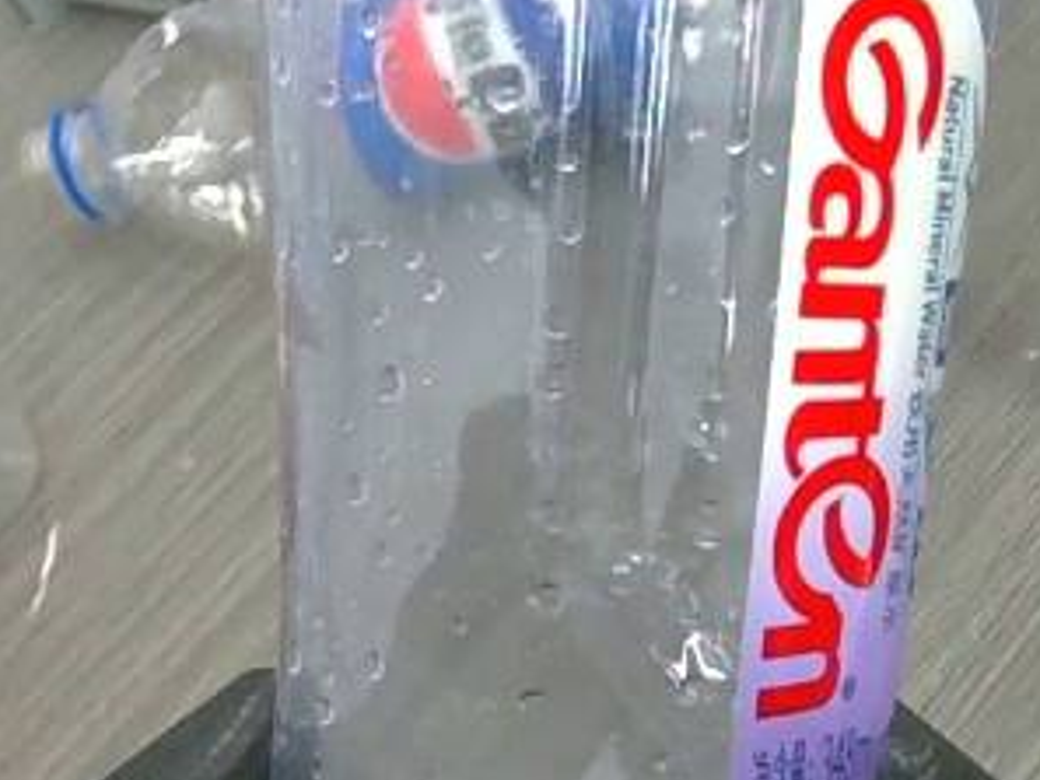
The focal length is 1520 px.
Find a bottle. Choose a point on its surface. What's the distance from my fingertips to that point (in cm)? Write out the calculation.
Where the fingertips would meet: pixel (548, 718), depth ≈ 14.9 cm
Bottle: pixel (569, 564), depth ≈ 9.9 cm
Forward = object depth − fingertip depth = 9.9 − 14.9 = -5.0 cm
Right of the fingertips ≈ 0.2 cm
Down from the fingertips ≈ -1.6 cm
Straight-line distance = √(forward² + right² + down²) = √((-5.0)² + 0.2² + (-1.6)²) = 5.3 cm
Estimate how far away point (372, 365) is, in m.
0.099
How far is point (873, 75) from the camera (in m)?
0.092
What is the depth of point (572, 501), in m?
0.098
